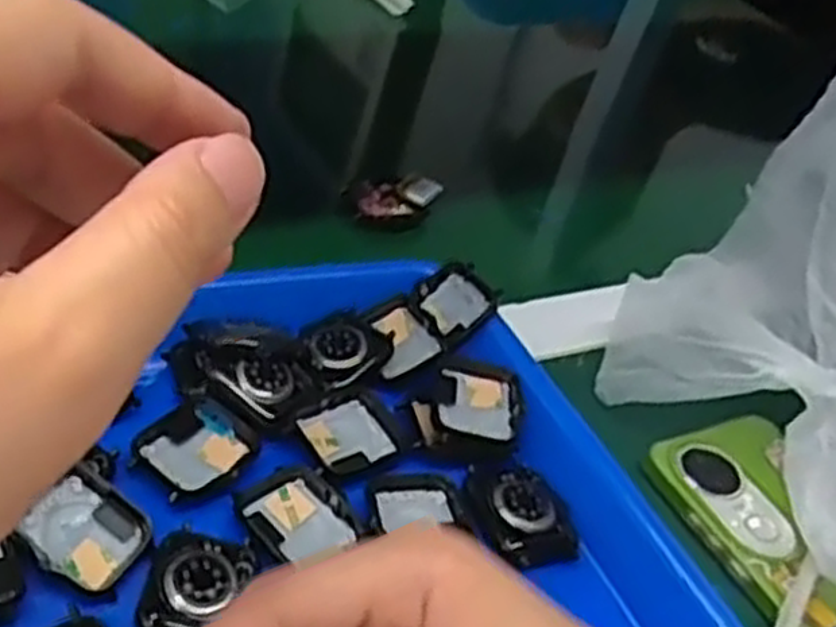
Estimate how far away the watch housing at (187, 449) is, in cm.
37.7
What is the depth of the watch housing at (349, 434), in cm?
39.7
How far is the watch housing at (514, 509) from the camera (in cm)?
38.5
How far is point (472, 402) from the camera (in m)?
0.410
